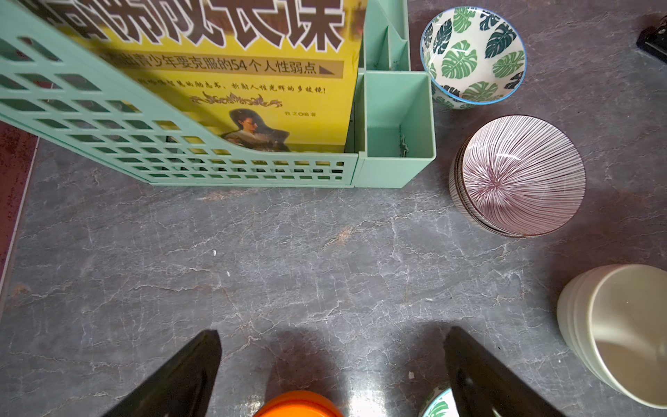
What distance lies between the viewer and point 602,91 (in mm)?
324

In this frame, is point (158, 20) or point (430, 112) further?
point (430, 112)

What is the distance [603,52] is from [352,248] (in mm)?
448

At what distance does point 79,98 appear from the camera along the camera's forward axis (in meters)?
0.138

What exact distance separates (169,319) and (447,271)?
0.326 meters

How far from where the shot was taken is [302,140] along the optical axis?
22.1 cm

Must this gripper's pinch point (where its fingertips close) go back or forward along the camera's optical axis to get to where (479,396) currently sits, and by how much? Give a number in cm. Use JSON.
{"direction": "back", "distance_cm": 1.9}

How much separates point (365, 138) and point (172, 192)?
246 millimetres

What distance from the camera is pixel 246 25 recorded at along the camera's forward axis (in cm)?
11.0

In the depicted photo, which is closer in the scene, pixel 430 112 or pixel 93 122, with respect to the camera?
pixel 93 122

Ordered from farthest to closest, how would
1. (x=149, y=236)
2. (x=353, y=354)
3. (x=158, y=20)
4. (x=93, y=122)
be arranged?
(x=149, y=236) > (x=353, y=354) > (x=93, y=122) > (x=158, y=20)

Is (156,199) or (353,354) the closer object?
(353,354)

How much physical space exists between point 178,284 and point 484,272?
36.1 centimetres

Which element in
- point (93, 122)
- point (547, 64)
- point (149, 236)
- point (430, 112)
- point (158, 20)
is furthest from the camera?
point (547, 64)

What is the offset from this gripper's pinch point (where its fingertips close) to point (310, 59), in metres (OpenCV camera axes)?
(-0.012, -0.126, 0.033)

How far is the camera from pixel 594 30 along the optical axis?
0.341 m

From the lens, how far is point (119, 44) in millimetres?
122

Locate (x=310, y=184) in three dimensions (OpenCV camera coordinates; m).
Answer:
(-0.025, -0.026, 0.284)

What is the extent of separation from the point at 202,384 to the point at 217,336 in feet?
0.051

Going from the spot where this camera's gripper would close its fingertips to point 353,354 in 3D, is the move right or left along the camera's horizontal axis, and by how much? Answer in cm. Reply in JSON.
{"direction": "right", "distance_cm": 2.5}

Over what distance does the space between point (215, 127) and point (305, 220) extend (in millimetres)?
136

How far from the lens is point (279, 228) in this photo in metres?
0.286

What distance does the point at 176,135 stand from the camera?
0.586 feet

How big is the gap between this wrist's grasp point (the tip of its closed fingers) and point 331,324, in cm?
18.7

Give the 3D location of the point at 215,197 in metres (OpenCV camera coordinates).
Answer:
(-0.143, -0.011, 0.291)

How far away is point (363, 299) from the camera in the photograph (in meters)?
0.272

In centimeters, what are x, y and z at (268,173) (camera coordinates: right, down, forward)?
(-6.9, -3.4, 25.7)
